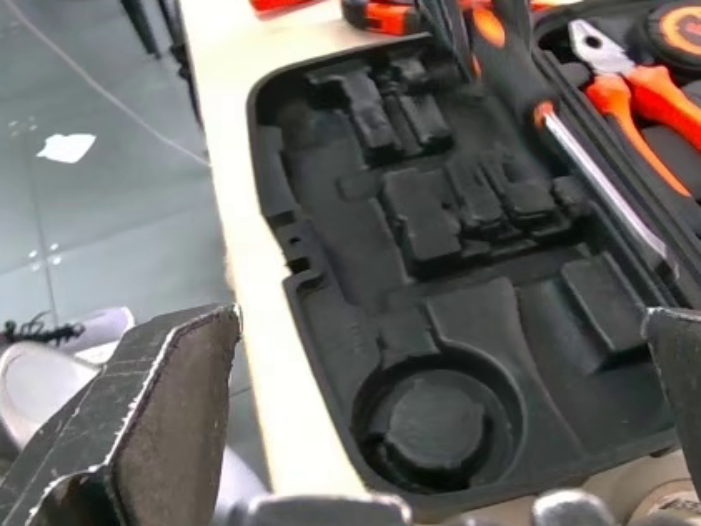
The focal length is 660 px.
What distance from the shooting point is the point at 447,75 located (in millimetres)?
351

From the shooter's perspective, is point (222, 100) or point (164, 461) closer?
point (164, 461)

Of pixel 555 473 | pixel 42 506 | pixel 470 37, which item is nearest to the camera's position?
pixel 42 506

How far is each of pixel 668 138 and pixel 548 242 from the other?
3.26 inches

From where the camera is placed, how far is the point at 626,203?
0.875 ft

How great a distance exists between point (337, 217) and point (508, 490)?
0.15 meters

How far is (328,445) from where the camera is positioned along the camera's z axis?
0.24 meters

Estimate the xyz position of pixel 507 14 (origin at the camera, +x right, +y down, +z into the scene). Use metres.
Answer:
(0.077, -0.122, 0.326)

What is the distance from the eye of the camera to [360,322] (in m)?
0.25

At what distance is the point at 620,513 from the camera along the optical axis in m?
0.20

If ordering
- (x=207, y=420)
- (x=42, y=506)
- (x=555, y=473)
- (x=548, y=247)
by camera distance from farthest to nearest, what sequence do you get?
(x=548, y=247), (x=555, y=473), (x=207, y=420), (x=42, y=506)

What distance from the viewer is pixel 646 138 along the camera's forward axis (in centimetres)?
30.0

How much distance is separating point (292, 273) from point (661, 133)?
18.3 centimetres

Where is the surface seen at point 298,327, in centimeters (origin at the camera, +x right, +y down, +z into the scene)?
(-1.9, 2.4, 24.8)

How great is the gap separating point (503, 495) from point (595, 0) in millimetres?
281

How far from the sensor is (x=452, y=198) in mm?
294

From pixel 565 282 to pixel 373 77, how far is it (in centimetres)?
15.8

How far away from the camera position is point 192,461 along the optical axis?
0.247ft

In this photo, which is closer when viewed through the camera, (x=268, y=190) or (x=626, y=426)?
(x=626, y=426)

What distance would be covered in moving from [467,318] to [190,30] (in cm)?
29.6

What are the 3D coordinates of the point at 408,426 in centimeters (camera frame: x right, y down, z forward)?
(2.0, 5.6, 22.4)

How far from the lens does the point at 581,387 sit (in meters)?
0.23

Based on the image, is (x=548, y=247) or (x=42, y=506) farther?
(x=548, y=247)
